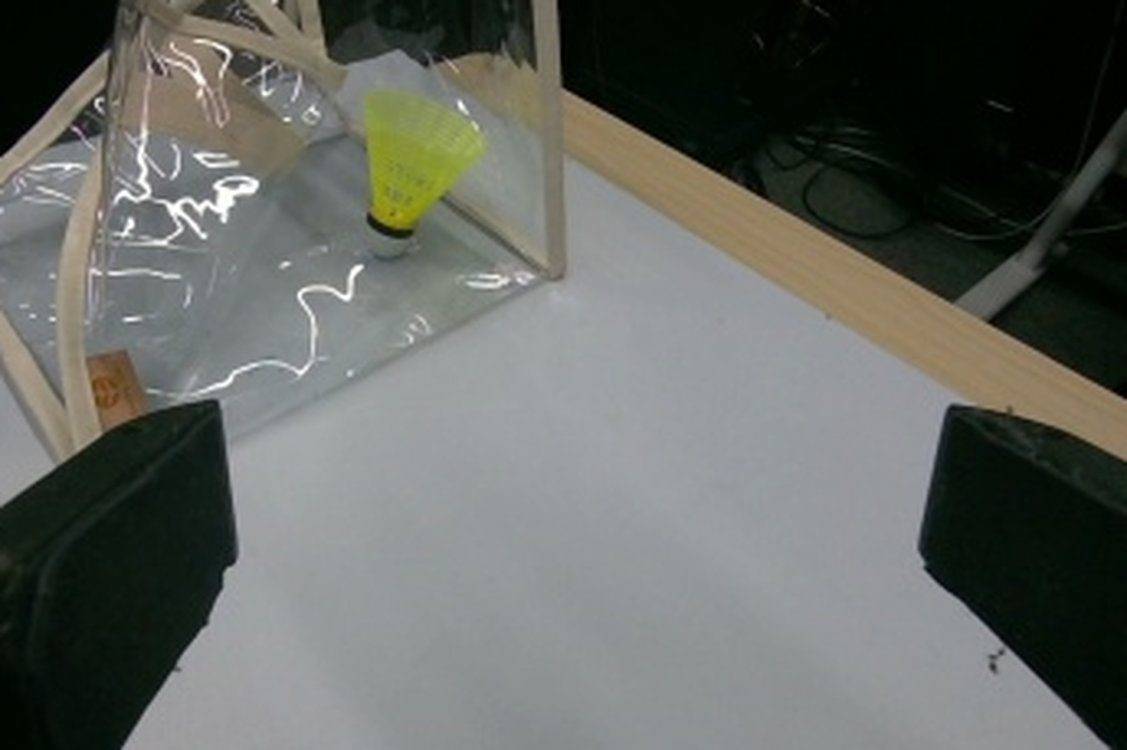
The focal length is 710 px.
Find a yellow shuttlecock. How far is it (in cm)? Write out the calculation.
Position in the image: (424, 135)
Endpoints: (371, 171), (463, 171)
Apparent size = 463 - 371 = 92 px
Physical size ~ 4.7 cm
Distance = focal length * physical size / apparent size = 710 * 4.7 / 92 = 36.3 cm
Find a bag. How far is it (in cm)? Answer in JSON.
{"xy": [263, 99], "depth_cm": 33.3}
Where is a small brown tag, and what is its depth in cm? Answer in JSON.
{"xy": [119, 397], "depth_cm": 28.6}
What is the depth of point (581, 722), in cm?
23.5
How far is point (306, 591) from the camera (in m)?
0.261
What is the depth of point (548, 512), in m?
0.289
